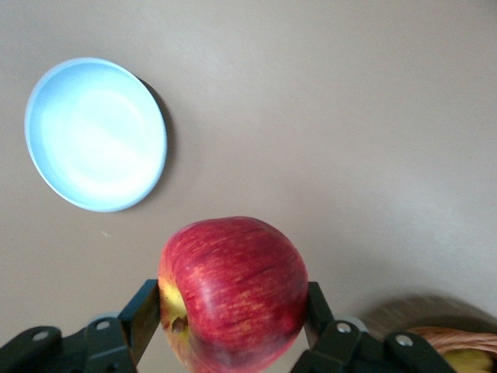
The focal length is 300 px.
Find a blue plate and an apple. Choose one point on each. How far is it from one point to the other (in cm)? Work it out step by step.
Blue plate: pixel (95, 128), depth: about 41.8 cm
Apple: pixel (234, 275), depth: about 11.6 cm
Difference across the image: about 24.1 cm
Depth difference = 41.8 - 11.6 = 30.2 cm
Distance = sqrt(difference across the image^2 + depth difference^2) = sqrt(24.1^2 + 30.2^2) = 38.6 cm
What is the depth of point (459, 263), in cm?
39.8
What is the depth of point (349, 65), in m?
0.371
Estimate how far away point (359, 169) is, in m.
0.393
